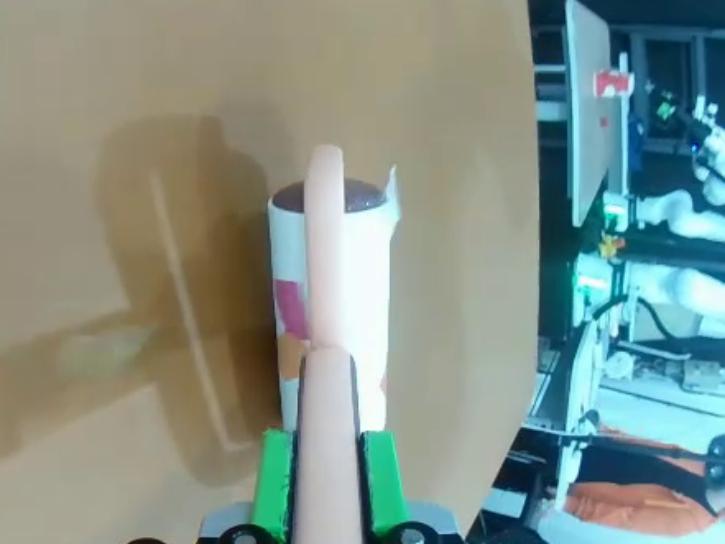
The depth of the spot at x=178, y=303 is 18.4 cm.
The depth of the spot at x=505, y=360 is 60.1 cm.
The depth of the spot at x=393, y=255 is 33.0 cm.
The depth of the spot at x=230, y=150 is 20.2 cm.
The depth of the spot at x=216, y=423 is 20.3 cm.
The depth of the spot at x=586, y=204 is 160.6 cm.
